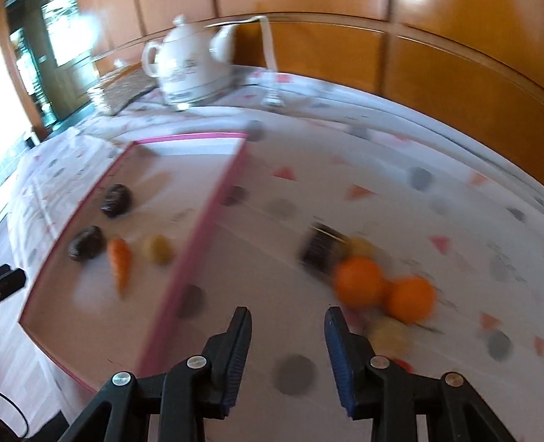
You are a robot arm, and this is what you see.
How far is the point at (128, 223) from the point at (137, 75), in cm? Round it. Don't use digits.
Fifty-four centimetres.
Tell me the distance from the viewpoint to the point at (414, 352). Measure in cm. Round it. Don't use digits.
Sixteen centimetres.
In this picture, how far from the camera is the point at (137, 75), in cm? Round it. Don't use digits.
Fifty-five centimetres.
